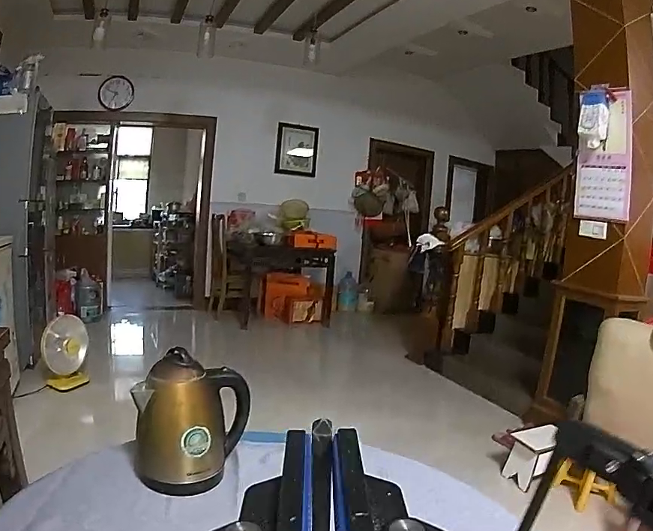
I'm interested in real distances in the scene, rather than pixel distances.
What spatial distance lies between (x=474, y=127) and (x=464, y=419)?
447.6cm

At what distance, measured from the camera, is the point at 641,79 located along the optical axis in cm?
181.0

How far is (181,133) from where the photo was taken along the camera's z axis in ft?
14.94

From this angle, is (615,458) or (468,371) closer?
(615,458)

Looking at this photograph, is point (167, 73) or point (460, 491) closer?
point (460, 491)

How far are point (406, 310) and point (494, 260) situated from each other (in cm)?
171.2

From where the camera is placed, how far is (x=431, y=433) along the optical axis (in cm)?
225.6

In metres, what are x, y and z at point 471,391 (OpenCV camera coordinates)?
(0.988, 0.826, 2.910)

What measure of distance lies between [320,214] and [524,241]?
2.27 metres

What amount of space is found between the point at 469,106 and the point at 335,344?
3.76 m

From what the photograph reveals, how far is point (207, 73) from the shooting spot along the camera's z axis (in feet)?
14.33

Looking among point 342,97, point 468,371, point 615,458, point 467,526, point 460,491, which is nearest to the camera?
point 615,458

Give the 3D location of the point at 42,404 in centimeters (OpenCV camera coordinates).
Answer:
(-152.3, 70.2, 203.6)

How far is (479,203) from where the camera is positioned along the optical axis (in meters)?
6.00

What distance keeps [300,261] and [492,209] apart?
305.2 cm

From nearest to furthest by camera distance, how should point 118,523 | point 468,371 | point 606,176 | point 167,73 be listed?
point 118,523
point 606,176
point 468,371
point 167,73

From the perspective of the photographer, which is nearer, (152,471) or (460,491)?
(152,471)

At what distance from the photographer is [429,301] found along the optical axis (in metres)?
3.57

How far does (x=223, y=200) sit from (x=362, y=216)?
159.7 centimetres

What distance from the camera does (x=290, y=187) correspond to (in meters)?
4.93

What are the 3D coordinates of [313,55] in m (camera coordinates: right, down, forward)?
(-0.083, -1.566, 3.160)

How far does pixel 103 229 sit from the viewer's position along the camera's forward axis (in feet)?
13.86

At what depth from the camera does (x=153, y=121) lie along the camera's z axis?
167.25 inches
